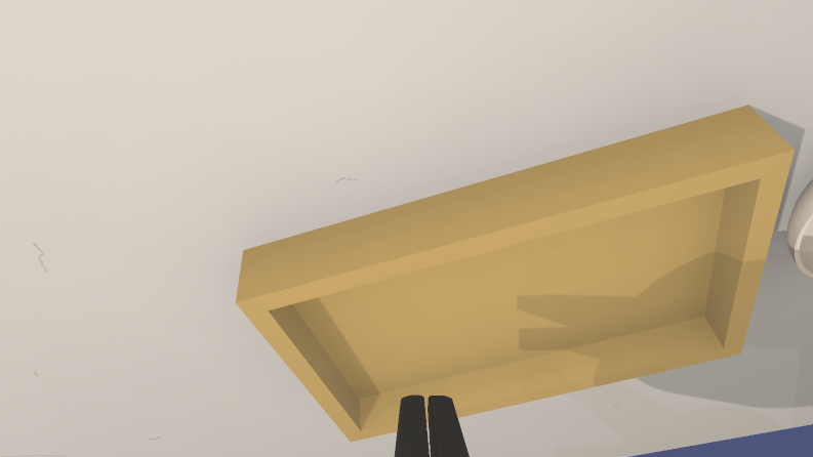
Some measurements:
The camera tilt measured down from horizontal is 47 deg.
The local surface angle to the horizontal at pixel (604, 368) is 90 deg.
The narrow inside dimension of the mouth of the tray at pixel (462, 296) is 7.9cm.
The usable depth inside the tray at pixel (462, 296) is 1.4cm.
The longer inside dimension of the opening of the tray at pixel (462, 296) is 13.3cm.
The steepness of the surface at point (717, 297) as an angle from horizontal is 90 deg.
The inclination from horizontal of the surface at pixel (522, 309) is 0 deg.
